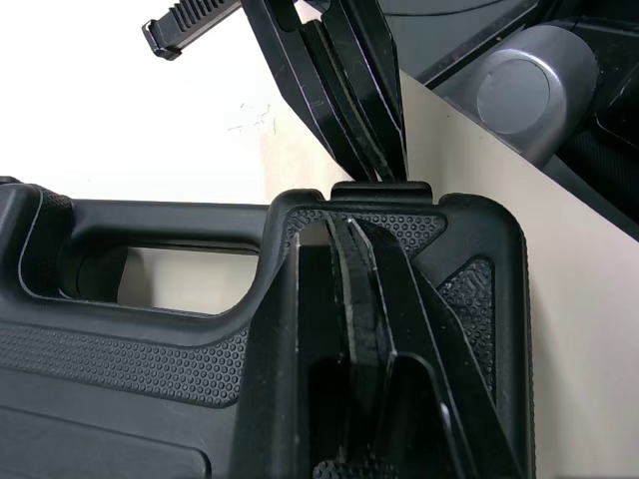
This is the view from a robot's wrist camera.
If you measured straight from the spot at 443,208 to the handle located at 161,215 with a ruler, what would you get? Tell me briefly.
Just about 9.4 cm.
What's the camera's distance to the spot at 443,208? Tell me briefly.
It's roughly 9.8 cm from the lens.
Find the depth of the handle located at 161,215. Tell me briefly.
Looks like 13.5 cm.
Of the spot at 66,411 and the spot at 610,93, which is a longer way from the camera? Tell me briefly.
the spot at 610,93
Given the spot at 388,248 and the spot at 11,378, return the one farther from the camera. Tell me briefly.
The spot at 11,378.
